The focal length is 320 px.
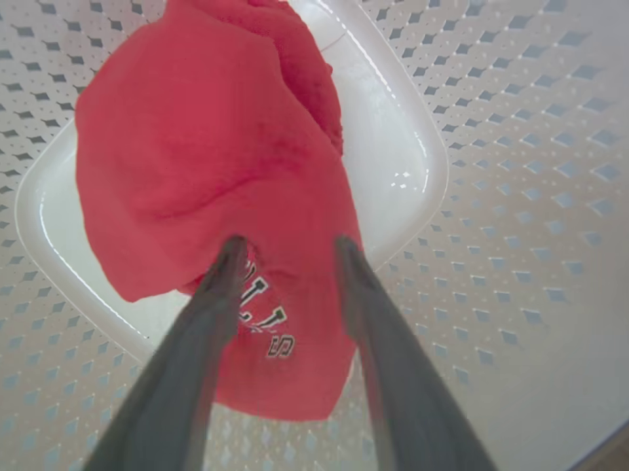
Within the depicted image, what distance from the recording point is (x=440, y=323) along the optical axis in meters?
0.174

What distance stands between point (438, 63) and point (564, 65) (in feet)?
0.220

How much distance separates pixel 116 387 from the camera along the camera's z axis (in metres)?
0.193

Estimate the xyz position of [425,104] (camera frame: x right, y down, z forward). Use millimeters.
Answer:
(68, -80, 200)

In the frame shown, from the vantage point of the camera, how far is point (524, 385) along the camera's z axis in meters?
0.129

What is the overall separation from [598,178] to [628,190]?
1.2 cm

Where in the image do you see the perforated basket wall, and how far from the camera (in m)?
(535,195), 0.163 m

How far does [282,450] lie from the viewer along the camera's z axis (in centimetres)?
17.0

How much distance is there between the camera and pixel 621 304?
0.121 metres

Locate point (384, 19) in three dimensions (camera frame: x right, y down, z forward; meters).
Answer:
(0.039, -0.121, 0.178)

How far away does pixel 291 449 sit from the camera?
0.167m

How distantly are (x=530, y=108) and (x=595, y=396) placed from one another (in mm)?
116

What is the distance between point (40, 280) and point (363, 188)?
208 mm

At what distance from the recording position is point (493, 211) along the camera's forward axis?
0.190 m

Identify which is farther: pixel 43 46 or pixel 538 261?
pixel 538 261

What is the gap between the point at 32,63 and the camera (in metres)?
0.123

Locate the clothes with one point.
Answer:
[207,164]

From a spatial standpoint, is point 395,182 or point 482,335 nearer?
point 482,335

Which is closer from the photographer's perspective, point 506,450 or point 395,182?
point 506,450
